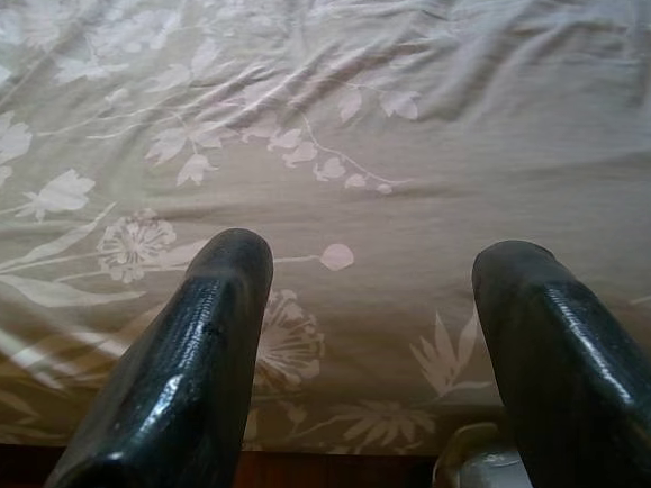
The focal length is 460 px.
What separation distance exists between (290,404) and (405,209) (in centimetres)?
17.1

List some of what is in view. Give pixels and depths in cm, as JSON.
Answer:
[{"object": "sheet", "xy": [347, 100], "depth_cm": 38.3}]

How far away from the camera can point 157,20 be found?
0.460 meters

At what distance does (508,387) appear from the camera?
87 mm

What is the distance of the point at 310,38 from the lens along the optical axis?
425mm

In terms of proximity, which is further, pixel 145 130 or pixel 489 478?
pixel 145 130

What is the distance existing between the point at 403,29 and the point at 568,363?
42.0cm

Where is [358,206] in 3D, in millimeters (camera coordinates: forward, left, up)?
(334, -24, 28)

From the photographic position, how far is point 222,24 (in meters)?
0.449

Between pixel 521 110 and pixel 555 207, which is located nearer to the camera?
pixel 555 207

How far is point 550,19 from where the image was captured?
0.405 metres

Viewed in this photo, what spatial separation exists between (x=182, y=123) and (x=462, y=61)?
250mm

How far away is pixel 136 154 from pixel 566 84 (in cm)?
36.3

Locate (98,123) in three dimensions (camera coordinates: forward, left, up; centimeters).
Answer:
(39.7, 19.9, 10.6)

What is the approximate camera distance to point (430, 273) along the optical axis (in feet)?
1.004

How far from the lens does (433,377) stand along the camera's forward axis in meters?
0.304

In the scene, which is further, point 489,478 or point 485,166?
point 485,166

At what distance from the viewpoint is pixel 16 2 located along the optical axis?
1.590ft
